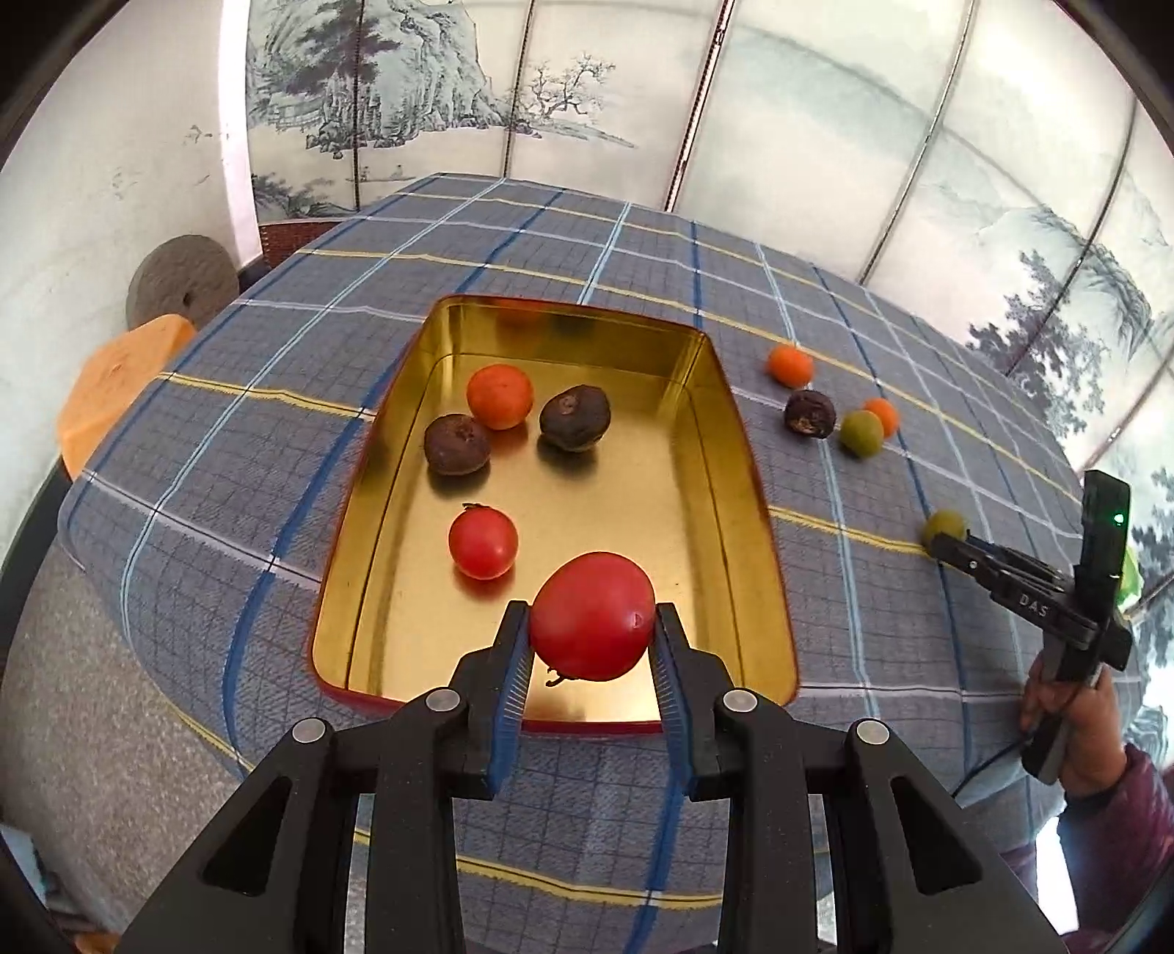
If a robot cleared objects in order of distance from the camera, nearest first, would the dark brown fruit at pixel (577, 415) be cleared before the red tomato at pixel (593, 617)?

no

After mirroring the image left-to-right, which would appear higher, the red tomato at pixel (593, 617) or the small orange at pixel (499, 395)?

the small orange

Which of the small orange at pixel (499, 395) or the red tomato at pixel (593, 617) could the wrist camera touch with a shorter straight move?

the red tomato

